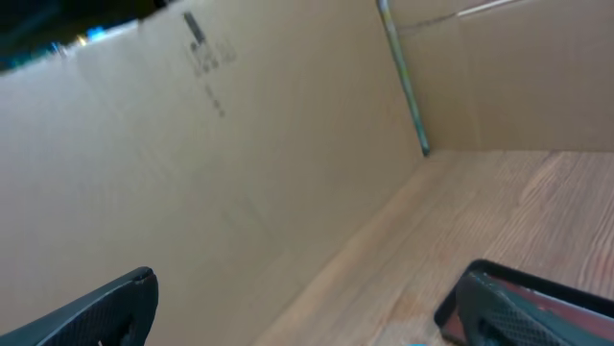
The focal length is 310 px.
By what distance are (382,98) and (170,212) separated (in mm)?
727

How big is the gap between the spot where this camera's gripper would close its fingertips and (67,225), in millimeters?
652

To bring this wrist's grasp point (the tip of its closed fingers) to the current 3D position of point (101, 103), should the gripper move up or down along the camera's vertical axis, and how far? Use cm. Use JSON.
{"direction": "up", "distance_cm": 16.8}

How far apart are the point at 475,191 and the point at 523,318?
958 millimetres

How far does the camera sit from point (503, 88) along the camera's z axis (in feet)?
2.965

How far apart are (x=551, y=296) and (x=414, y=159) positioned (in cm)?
64.9

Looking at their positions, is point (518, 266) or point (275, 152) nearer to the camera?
point (518, 266)

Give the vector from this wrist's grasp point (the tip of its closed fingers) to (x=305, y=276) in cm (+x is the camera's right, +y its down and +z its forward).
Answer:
(-0.8, 25.9, 80.0)

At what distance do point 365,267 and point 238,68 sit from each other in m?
0.608

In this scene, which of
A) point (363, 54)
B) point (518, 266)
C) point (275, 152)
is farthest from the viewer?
point (363, 54)

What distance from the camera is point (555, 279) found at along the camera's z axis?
0.600 metres

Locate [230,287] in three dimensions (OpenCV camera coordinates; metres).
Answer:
(-0.192, 0.279, 0.764)

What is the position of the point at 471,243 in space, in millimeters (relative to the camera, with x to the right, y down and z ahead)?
(401, 171, 762)

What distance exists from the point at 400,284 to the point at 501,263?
0.739 ft

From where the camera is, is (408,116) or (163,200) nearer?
(163,200)

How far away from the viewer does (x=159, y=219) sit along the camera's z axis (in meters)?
0.661

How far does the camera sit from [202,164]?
0.707 meters

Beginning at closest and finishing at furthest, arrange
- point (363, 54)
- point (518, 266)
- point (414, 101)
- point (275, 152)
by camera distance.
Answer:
point (518, 266), point (275, 152), point (363, 54), point (414, 101)

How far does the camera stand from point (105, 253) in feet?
1.991

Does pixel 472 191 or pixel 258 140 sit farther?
pixel 472 191

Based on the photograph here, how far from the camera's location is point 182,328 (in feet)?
2.298

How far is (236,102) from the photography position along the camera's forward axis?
0.742 metres

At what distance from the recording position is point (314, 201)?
896mm

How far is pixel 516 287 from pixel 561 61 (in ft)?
1.884

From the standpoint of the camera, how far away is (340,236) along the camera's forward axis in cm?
96.4

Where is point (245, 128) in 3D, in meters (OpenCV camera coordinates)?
(-0.154, -0.111, 0.759)

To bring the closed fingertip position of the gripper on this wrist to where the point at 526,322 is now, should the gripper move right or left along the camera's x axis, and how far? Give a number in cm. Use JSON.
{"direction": "right", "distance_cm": 4.8}
